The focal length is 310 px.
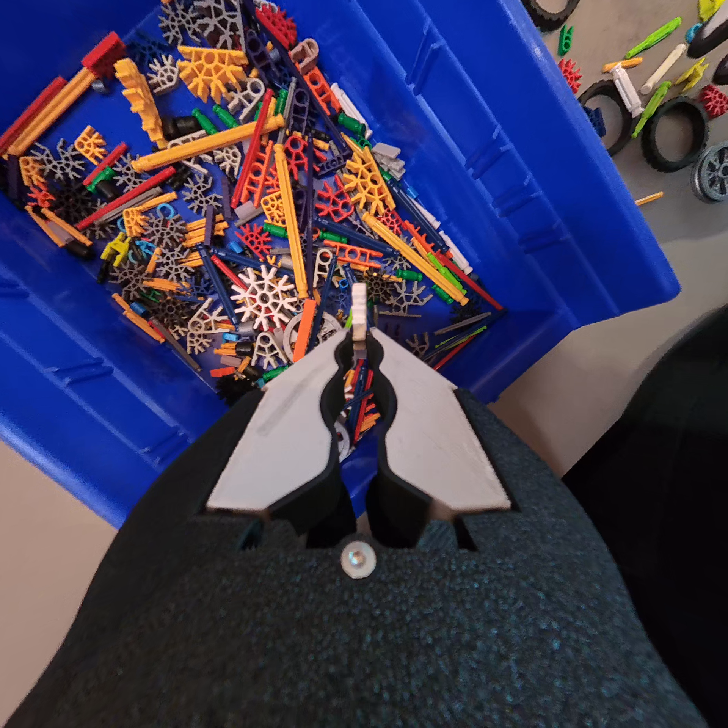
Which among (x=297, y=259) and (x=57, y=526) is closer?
(x=297, y=259)

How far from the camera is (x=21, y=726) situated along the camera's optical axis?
3.9 cm

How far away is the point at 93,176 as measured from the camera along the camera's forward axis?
171 millimetres

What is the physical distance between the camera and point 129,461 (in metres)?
0.122

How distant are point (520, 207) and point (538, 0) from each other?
6.37 inches

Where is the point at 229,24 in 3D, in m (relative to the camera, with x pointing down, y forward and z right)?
(-0.180, 0.162, -0.071)

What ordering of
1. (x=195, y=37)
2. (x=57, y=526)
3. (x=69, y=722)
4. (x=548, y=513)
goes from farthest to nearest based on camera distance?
(x=57, y=526) > (x=195, y=37) > (x=548, y=513) > (x=69, y=722)

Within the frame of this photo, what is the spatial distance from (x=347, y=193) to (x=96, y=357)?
161mm

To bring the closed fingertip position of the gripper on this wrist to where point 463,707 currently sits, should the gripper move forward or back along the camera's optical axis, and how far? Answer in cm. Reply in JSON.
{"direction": "back", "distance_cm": 11.4}

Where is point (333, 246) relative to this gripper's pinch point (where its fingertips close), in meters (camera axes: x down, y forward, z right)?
(-0.058, 0.039, -0.019)

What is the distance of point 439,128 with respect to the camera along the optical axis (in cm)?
14.6

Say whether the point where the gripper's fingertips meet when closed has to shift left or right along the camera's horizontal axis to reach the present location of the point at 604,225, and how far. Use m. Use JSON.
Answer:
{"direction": "right", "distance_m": 0.095}

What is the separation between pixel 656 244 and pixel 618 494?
18.7 centimetres

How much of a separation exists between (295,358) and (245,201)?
9.8 centimetres

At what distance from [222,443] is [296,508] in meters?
0.027

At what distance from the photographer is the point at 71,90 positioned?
0.162 meters

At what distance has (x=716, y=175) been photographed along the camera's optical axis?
0.215 meters

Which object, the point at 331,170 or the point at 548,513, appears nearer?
the point at 548,513

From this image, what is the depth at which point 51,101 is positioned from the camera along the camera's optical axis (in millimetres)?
161

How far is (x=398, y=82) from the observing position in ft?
0.476

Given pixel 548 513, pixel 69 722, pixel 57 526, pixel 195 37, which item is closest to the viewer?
pixel 69 722

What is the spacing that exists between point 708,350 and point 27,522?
483 mm

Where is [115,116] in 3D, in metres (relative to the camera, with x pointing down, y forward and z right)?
(-0.139, 0.171, -0.139)

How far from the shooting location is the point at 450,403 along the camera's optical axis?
9.0 centimetres

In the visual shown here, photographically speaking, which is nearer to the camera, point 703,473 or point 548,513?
point 548,513

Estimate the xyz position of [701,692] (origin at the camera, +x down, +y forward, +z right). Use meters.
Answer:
(0.178, 0.165, 0.182)

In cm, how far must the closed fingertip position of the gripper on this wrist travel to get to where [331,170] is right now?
10.7
